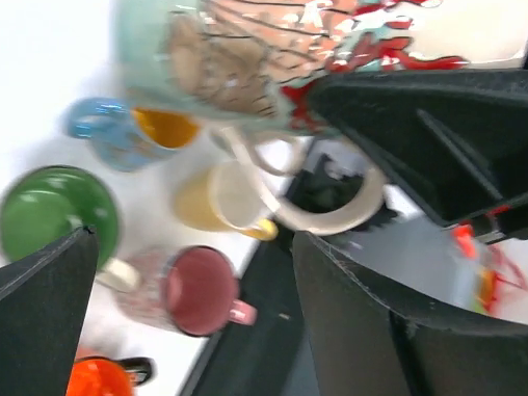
Operator: Would you say the tall cream mug at pixel (216, 201) is less than 0.75m from the gripper's fingertips?
[1] Yes
[2] No
Robot: 1
Operator: Can you tell me the distance from the gripper's fingers to the green cup at pixel (57, 199)?
[1] 0.173m
[2] 0.547m
[3] 0.308m
Robot: 3
Operator: how far do the fingers have to go forward to get to the handle at pixel (85, 113)
[1] 0.129m
[2] 0.078m
[3] 0.214m
[4] 0.355m
Robot: 3
